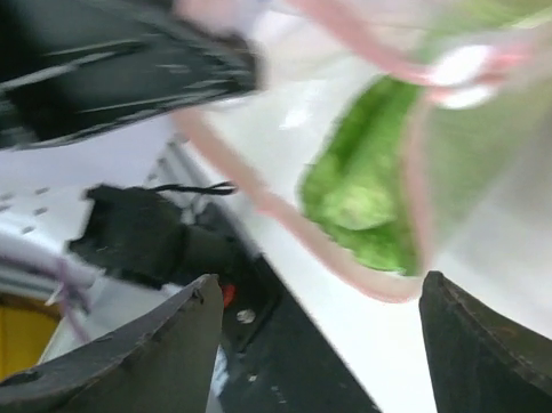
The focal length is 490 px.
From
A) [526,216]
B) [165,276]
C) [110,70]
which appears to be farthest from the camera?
[165,276]

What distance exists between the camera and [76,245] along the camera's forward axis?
1.418ft

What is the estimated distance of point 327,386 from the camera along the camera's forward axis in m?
0.365

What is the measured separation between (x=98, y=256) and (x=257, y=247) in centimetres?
14.7

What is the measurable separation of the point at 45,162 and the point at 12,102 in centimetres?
62.1

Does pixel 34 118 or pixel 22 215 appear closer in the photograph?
pixel 34 118

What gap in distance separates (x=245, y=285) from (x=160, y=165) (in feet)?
1.186

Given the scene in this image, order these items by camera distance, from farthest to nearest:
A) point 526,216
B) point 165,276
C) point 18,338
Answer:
point 18,338 > point 165,276 > point 526,216

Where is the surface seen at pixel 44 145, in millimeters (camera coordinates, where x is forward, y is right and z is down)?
(172, -78, -20)

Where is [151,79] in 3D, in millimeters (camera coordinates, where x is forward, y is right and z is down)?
(164, -40, -41)

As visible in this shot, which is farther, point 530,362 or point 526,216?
point 526,216

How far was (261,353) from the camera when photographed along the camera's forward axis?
436 mm

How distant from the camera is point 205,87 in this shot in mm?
164

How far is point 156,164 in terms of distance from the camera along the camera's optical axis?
0.793 m

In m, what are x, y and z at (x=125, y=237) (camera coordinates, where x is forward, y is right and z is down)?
(0.443, -0.133, 0.027)

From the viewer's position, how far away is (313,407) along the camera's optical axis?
14.45 inches

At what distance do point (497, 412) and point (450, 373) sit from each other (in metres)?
0.029

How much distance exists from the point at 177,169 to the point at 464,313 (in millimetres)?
651

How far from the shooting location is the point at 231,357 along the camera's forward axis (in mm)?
463

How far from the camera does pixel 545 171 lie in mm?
289

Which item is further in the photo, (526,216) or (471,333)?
(526,216)

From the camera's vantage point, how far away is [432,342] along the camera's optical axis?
0.415ft

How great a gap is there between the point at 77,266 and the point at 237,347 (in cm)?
15.7
